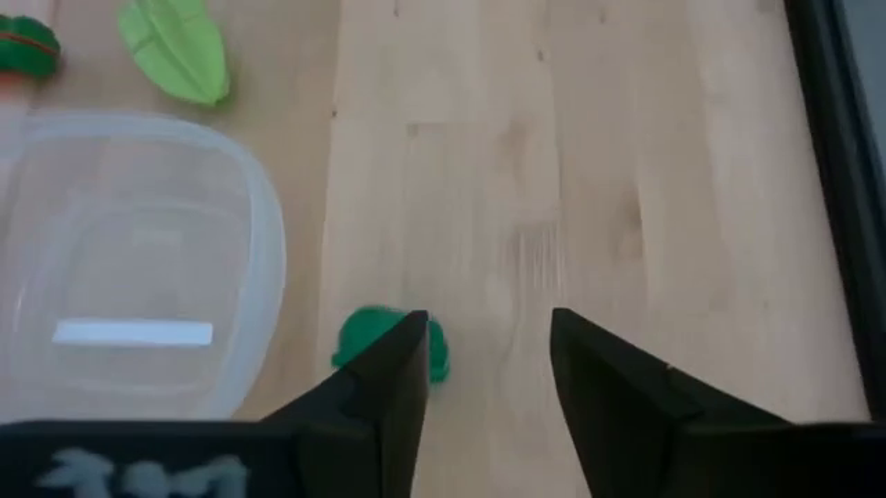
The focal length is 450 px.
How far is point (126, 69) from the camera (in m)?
0.299
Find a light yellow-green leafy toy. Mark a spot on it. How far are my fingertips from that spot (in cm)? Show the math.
Where the fingertips would meet: at (487, 327), depth ~ 10.9 cm
Light yellow-green leafy toy: at (170, 32), depth ~ 26.3 cm
Ahead = object depth - fingertip depth = 26.3 - 10.9 = 15.4 cm
Right of the fingertips ~ -17.3 cm
Down from the fingertips ~ -14.9 cm
Total distance = sqrt(ahead**2 + right**2 + down**2) = sqrt(15.4**2 + (-17.3)**2 + (-14.9)**2) = 27.5 cm
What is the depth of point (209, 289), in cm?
26.2
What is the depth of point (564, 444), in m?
0.250
